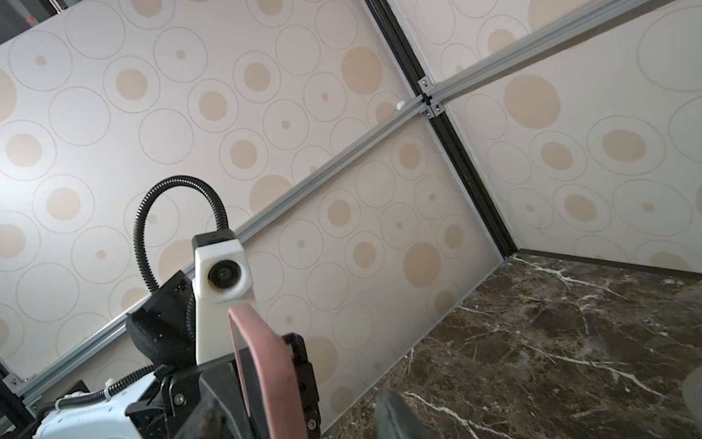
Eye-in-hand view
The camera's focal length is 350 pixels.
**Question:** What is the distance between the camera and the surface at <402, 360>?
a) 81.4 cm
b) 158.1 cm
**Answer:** a

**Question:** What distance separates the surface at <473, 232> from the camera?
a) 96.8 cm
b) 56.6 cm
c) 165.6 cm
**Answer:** a

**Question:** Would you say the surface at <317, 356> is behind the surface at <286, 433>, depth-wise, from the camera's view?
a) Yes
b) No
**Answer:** a

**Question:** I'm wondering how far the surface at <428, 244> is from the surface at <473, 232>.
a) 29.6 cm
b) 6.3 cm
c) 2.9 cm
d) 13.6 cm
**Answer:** d

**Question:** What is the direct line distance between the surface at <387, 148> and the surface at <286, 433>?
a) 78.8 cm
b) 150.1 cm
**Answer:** a

